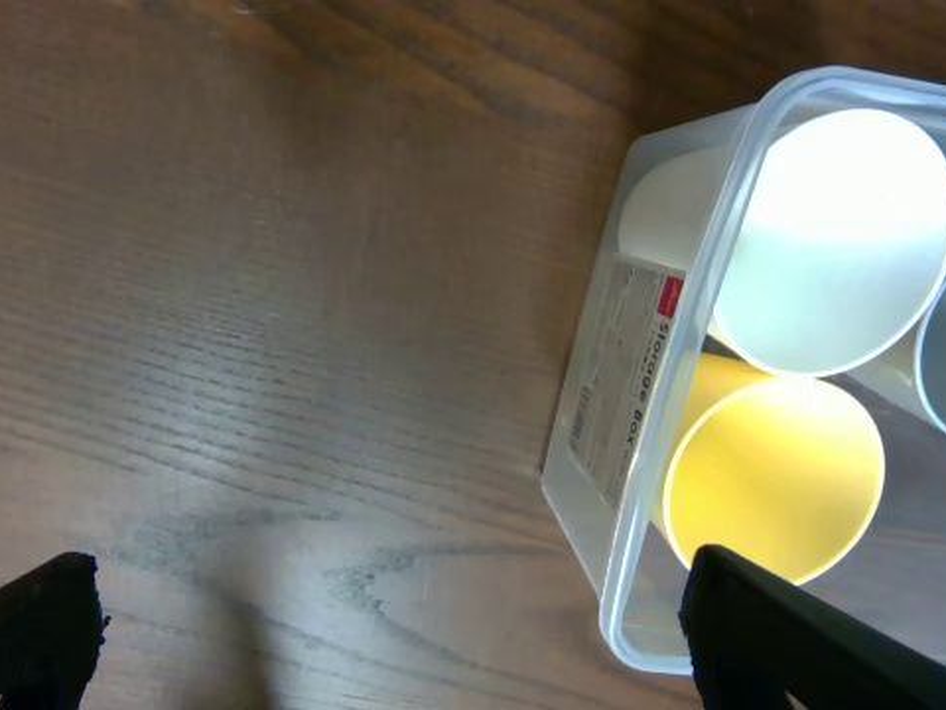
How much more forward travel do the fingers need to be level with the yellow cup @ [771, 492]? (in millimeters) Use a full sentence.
Along the tool axis, the yellow cup @ [771, 492] sits beyond the tool tip by 119 millimetres.
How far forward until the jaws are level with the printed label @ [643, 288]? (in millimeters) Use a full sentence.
The gripper's remaining advance to be level with the printed label is 133 millimetres.
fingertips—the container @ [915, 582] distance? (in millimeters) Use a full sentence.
The straight-line distance between the gripper tips and the container is 381 millimetres.
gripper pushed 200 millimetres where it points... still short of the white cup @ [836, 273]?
No
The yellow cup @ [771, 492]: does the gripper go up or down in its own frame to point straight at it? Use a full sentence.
In the gripper frame, the vertical direction toward the yellow cup @ [771, 492] is down.
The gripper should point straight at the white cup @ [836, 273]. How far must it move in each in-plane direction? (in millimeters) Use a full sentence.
The sideways and vertical offset from the gripper's axis to the white cup @ [836, 273] is 141 millimetres to the right and 9 millimetres up.
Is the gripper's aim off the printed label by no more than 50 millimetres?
No
